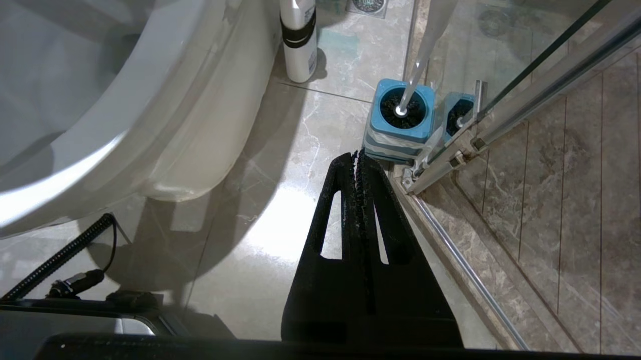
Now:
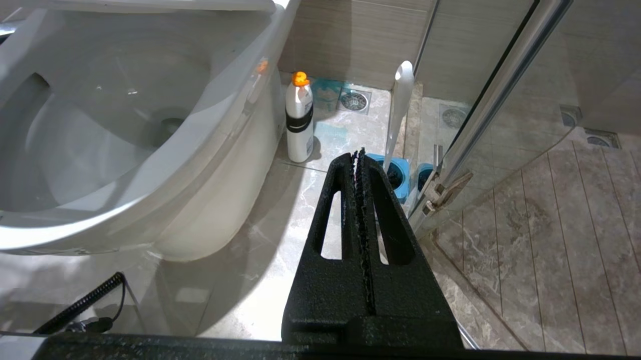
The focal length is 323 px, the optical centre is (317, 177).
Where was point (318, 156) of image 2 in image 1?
[323, 74]
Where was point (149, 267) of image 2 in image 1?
[139, 207]
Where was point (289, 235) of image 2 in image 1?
[290, 171]
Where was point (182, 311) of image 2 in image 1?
[179, 254]
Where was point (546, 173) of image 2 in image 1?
[595, 96]
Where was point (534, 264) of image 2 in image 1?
[562, 206]
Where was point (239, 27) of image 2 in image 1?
out of view
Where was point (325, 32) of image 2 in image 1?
out of view
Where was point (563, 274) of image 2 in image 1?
[592, 217]
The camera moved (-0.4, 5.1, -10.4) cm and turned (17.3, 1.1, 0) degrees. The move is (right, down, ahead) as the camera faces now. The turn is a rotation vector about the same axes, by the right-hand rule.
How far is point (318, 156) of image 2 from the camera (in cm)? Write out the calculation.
Match in image 1: (323, 74)
Lens distortion: small
With the camera's turn undone = (323, 74) rotated by (-17.3, -1.1, 0) degrees = (317, 175)
Shift in y = 175 - 156 = 19 px
Pixels from centre = 175 - 177 = -2 px
Depth = (focal length * move down - pixels from centre * move ahead) / shift = (323 * 5.1 - (-2) * (-10.4)) / 19 = (1647.3 - 20.8) / 19 = 1626.5 / 19 = 85.6 cm
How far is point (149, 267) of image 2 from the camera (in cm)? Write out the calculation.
Match in image 1: (139, 207)
Lens distortion: small
With the camera's turn undone = (139, 207) rotated by (-17.3, -1.1, 0) degrees = (116, 312)
Shift in y = 312 - 267 = 45 px
Pixels from centre = 312 - 177 = 135 px
Depth = (focal length * move down - pixels from centre * move ahead) / shift = (323 * 5.1 - 135 * (-10.4)) / 45 = (1647.3 - (-1404)) / 45 = 3051.3 / 45 = 67.8 cm
